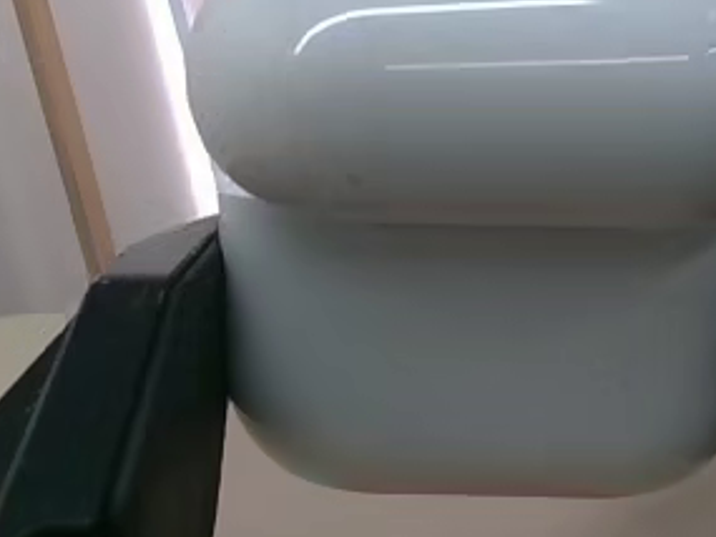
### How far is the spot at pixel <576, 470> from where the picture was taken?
3.6 in.

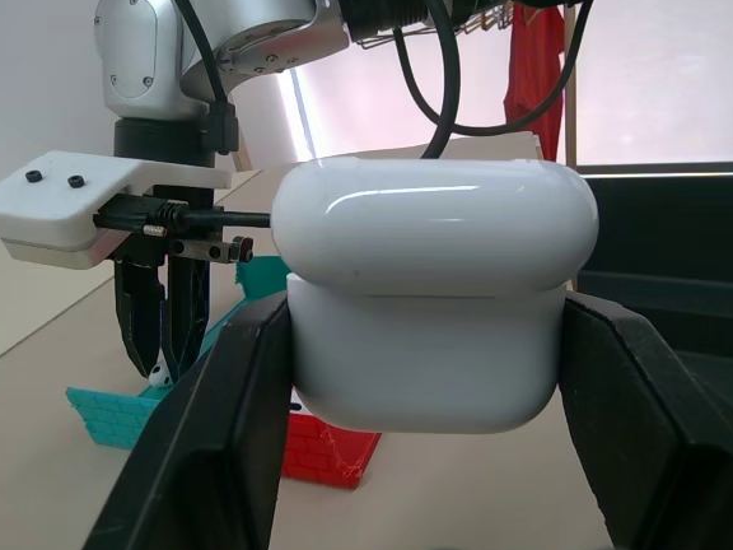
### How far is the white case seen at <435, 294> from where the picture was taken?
3.2 in.

